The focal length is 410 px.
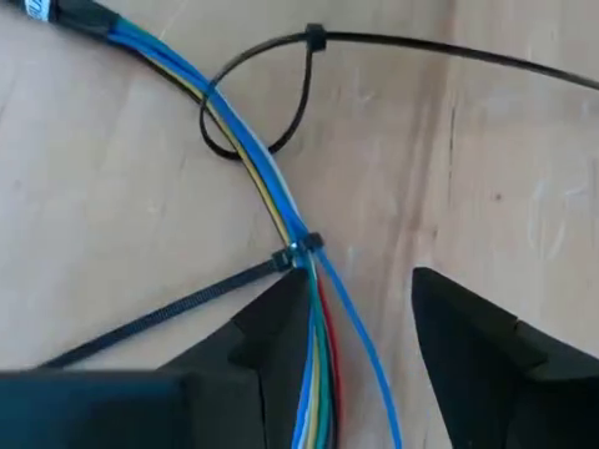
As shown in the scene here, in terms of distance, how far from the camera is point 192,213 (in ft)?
0.51

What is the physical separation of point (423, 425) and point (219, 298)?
0.276ft

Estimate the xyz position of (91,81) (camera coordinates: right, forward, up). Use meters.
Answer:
(-0.083, 0.166, 0.057)

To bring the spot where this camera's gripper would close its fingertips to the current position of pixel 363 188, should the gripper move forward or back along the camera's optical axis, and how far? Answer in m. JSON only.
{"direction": "forward", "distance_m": 0.049}

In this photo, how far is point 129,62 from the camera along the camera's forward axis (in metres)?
0.17

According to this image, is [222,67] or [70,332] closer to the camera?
[70,332]

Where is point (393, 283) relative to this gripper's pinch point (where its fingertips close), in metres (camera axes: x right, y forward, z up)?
(0.018, 0.040, -0.004)

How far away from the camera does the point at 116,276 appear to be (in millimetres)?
149

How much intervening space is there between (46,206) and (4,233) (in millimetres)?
17

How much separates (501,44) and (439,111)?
1.78 inches

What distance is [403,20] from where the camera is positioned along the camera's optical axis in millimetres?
174

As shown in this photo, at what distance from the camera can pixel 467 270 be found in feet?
0.49

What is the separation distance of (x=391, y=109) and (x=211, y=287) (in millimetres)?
100

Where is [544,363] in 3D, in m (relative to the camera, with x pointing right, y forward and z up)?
(0.037, 0.058, -0.021)

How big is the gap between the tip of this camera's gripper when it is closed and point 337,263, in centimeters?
4.2

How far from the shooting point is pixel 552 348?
0.06 meters

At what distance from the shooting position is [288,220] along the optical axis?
0.15m

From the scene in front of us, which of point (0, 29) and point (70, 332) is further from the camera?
point (0, 29)

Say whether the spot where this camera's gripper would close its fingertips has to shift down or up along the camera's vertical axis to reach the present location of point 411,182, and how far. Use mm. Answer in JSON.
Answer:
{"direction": "up", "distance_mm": 35}

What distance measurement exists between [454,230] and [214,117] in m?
0.10

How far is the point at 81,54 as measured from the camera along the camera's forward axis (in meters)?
0.17

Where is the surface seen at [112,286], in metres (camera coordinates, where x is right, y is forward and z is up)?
(-0.066, 0.148, -0.022)

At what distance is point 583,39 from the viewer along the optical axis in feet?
0.57

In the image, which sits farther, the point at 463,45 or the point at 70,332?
the point at 463,45

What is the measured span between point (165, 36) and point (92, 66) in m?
0.03
